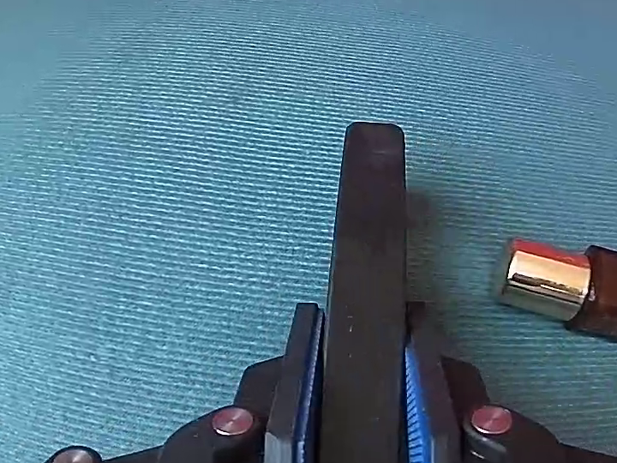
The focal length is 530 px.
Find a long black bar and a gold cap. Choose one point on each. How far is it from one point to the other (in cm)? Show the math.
Long black bar: at (368, 230), depth ≈ 11.9 cm
Gold cap: at (544, 280), depth ≈ 12.9 cm
Difference in the image plane ≈ 4.8 cm
Depth difference = 12.9 − 11.9 = 1.0 cm
Distance = √(difference in the image plane² + depth difference²) = √(4.8² + 1.0²) = 4.9 cm
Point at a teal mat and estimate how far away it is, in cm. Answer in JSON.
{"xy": [62, 144], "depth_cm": 15.9}
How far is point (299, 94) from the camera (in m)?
0.187
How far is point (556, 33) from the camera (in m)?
0.243
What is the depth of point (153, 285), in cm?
13.2
